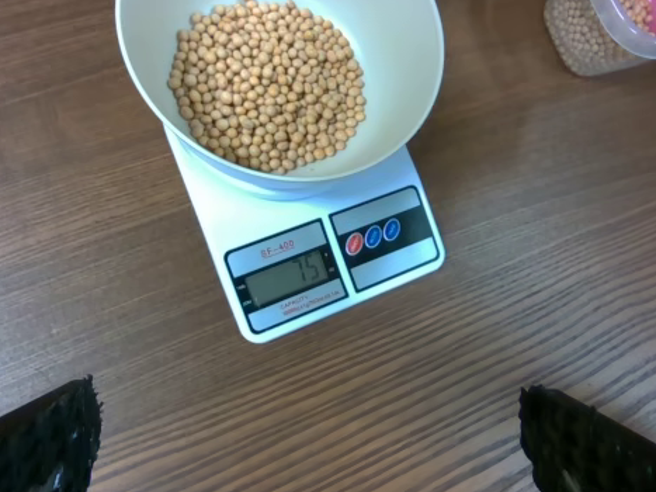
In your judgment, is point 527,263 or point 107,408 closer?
point 107,408

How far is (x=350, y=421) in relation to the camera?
0.30 meters

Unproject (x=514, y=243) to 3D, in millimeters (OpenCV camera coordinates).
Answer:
(144, -2, 354)

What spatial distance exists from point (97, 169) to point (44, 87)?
6.6cm

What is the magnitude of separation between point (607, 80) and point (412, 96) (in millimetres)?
254

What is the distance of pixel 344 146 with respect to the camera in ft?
0.94

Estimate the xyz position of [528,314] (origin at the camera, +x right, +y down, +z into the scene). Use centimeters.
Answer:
(15.2, 5.2, 34.7)

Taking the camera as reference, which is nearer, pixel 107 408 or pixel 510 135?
pixel 107 408

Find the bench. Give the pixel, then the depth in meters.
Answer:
[11, 274], 0.274 meters

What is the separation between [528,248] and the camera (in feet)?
1.17

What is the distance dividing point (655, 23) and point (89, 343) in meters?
0.49

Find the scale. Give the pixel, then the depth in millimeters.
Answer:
(328, 260), 301 millimeters

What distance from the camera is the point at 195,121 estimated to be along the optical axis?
0.26 meters

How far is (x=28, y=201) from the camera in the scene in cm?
28.3

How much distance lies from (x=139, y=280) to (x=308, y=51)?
0.18 metres

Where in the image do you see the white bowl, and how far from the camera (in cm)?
(423, 78), 25.3 cm

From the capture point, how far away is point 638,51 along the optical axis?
0.33 metres

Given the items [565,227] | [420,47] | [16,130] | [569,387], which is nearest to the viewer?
[420,47]

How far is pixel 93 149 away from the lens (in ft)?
0.97

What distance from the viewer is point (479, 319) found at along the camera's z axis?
0.34 metres
